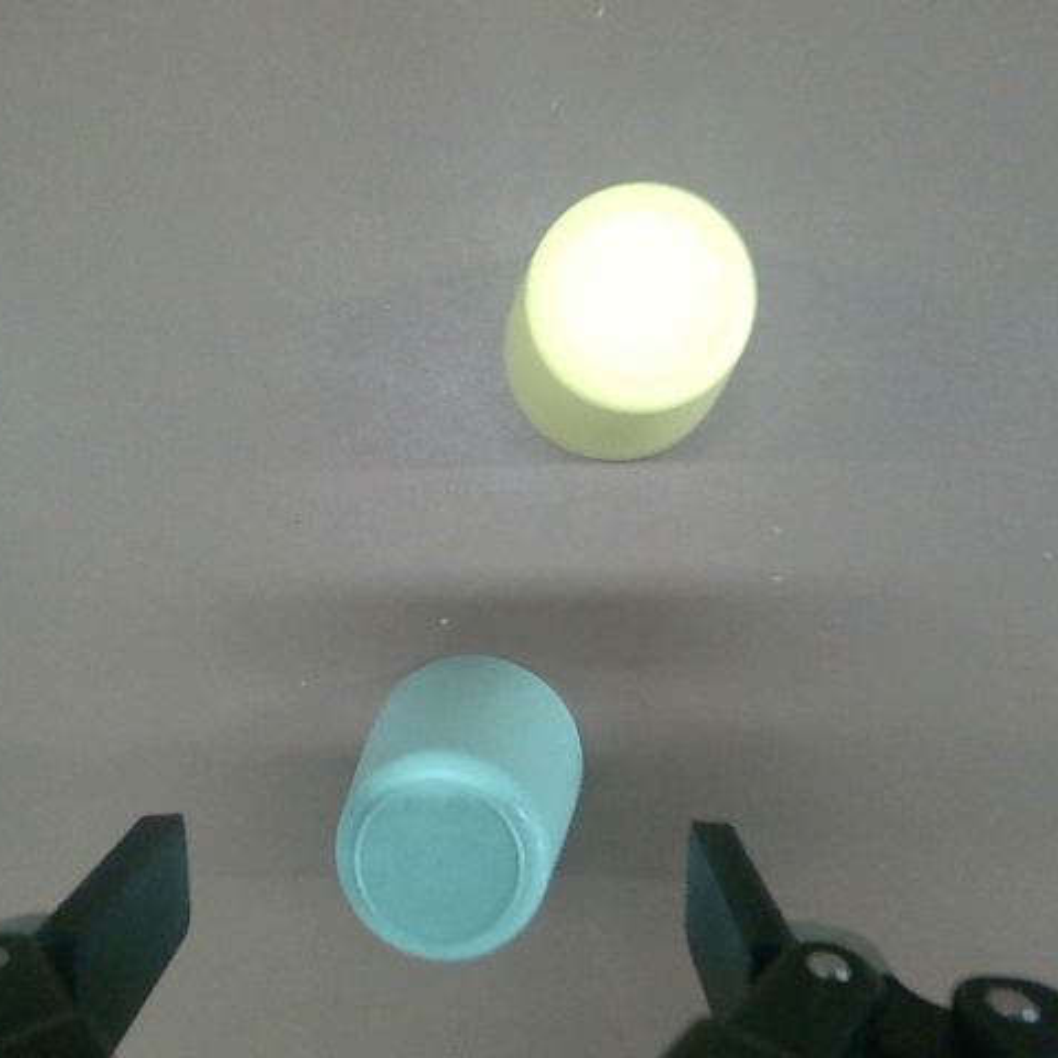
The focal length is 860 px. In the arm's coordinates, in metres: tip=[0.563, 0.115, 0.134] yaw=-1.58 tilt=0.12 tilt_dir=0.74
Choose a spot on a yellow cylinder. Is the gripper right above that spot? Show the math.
Yellow cylinder: at (631, 320)
Where the gripper would land: (475, 758)
Offset right in the image ≈ 0.040 m
Offset up in the image ≈ 0.109 m
Image right, in the arm's axes = (cos(yaw), sin(yaw)) = (cos(-1.58), sin(-1.58)) = (-0.009, -1.000)
Image up, in the arm's axes = (-sin(yaw), cos(yaw)) = (1.000, -0.009)
Move = offset right · image right + offset up · image up = 0.040 · (-0.009, -1.000) + 0.109 · (1.000, -0.009) = (0.109, -0.041) m
Target = tip + move = (0.563, 0.115) + (0.109, -0.041) = (0.672, 0.074) m
Distance to move = √(0.109² + (-0.041)²) = 0.116 m
Lined up (within 0.02 m)? 0.116 ≥ 0.02, so no
